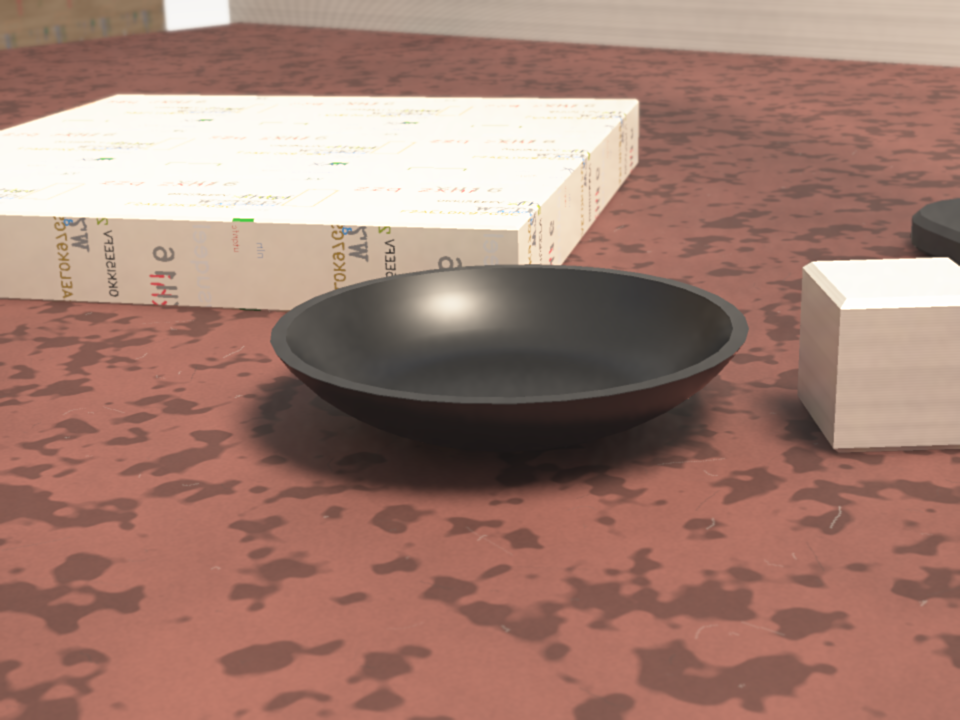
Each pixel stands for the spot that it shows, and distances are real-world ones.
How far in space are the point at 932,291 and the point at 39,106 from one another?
560mm

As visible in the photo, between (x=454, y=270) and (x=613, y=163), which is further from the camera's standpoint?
(x=613, y=163)

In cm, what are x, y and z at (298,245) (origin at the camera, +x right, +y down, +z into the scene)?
(-4.4, -2.8, 36.1)

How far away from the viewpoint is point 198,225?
1.200 ft

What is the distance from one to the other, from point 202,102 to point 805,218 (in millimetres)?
235

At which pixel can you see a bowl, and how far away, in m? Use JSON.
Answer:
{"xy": [509, 352], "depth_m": 0.319}

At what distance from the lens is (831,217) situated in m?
0.45

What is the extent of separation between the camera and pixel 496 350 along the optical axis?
12.60 inches

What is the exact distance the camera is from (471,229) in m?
0.35

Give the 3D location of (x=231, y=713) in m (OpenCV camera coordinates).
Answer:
(-0.032, 0.046, 0.191)

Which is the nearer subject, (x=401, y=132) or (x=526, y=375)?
(x=526, y=375)

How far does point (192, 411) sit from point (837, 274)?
130mm

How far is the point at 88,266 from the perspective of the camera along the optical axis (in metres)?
0.38

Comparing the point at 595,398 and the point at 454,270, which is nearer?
the point at 595,398

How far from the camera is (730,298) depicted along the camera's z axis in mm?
370

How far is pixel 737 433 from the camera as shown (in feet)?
0.92

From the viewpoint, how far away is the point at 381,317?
0.32 meters

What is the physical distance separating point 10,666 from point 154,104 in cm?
38.1
